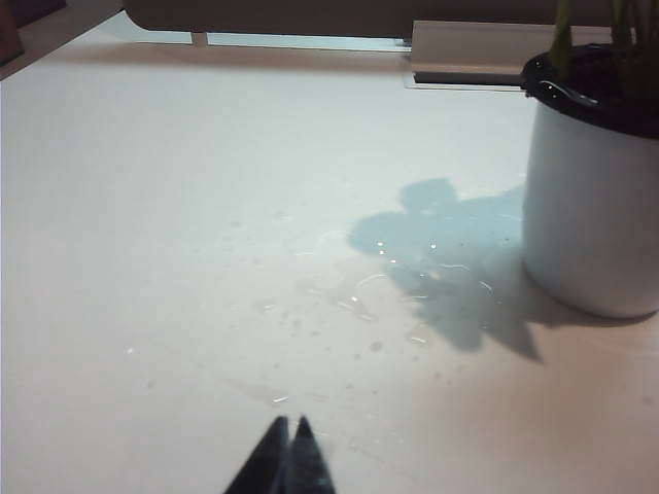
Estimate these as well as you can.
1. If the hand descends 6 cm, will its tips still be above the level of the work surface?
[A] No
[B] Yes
[B] Yes
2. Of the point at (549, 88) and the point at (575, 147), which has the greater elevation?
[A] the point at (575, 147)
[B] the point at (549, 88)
[B] the point at (549, 88)
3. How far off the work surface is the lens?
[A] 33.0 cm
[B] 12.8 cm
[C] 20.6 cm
[C] 20.6 cm
